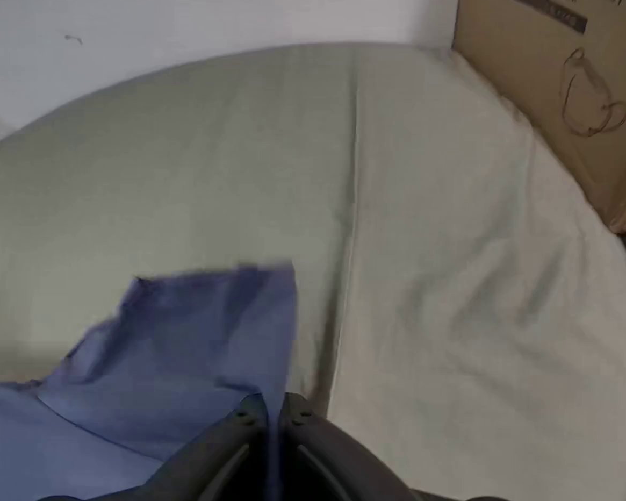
Q1. When you look at this photo, can you tell me which of the two, point (498, 224) or point (199, 95), is positioned farther away from the camera that took it?
A1. Point (199, 95)

Q2. What's the straight distance from point (294, 201) over to point (415, 191)?
A2. 13.0 cm

Q3. Let me know the depth of point (294, 201).
A3. 30.9 cm

Q4. Determine the distance from point (498, 224) to point (360, 164).
A4. 16.6 cm

Q5. Is point (415, 191) more than 50 cm from where the picture was taken? Answer yes or no.
A5. No

Q6. Distance from point (199, 95) to point (483, 381)?
A6. 56.4 cm

Q7. Between point (360, 164) and point (431, 48), which is nearer the lens?
A7. Point (360, 164)

Q8. Could you estimate how far point (483, 381) is from the camera?
A8. 20.5 cm

